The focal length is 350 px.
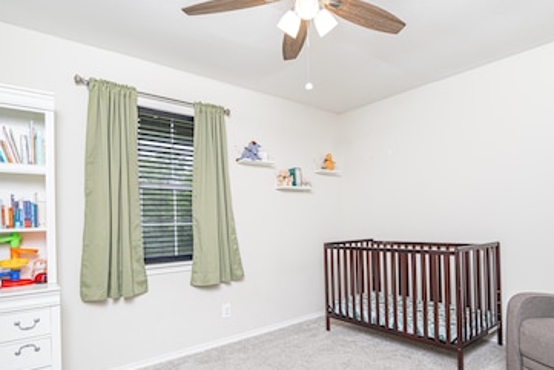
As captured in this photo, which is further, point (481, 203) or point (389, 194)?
point (389, 194)

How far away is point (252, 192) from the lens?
3432 millimetres

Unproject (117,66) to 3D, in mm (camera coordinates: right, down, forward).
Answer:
(-1150, -866, 2914)

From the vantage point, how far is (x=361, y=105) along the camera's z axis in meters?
3.95

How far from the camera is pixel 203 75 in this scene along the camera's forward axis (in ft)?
10.7

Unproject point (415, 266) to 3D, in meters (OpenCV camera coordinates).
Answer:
(1.08, 0.63, 2.53)

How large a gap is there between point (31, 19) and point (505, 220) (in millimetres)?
3617

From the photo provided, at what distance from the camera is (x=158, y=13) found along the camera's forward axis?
233 centimetres

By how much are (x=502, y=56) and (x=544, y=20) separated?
1.67 ft

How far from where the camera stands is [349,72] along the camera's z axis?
306cm

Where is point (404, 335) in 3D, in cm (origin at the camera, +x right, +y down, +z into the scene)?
(100, 117, 251)

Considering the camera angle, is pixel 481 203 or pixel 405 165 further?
pixel 405 165

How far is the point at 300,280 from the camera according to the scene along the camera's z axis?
3672 millimetres

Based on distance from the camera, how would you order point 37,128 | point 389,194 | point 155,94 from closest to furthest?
point 37,128
point 155,94
point 389,194

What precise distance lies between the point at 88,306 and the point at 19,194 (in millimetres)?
857

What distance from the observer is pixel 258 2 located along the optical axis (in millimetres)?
1663

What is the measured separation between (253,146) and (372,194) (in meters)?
1.41

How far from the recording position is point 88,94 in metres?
2.76

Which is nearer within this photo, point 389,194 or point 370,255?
point 370,255

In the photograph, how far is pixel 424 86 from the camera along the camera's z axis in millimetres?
3329

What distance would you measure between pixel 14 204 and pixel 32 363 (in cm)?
93

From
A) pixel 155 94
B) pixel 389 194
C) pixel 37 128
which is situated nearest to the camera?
pixel 37 128

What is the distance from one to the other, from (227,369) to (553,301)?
223cm
